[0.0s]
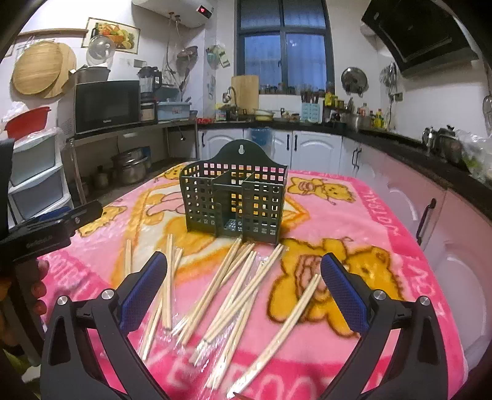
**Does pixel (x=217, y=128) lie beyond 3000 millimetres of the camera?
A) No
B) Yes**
A) No

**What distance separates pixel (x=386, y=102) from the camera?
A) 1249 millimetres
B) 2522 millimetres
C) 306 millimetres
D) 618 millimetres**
A) 1249 millimetres

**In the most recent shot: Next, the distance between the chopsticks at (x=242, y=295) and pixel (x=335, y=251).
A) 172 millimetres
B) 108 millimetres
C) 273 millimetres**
A) 172 millimetres

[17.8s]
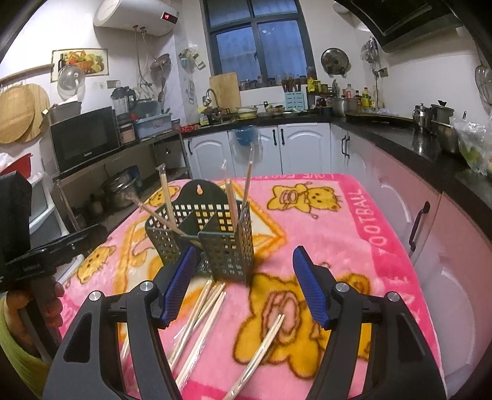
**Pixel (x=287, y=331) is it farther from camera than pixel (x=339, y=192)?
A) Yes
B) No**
B) No

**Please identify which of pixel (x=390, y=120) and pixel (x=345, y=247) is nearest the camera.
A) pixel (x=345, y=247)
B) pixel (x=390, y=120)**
A) pixel (x=345, y=247)

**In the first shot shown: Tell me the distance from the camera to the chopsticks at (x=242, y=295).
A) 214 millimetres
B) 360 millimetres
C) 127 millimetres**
A) 214 millimetres

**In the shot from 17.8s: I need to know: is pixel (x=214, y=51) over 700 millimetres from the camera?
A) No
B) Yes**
B) Yes

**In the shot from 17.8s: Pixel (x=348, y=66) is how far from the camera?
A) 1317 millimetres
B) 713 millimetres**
A) 1317 millimetres

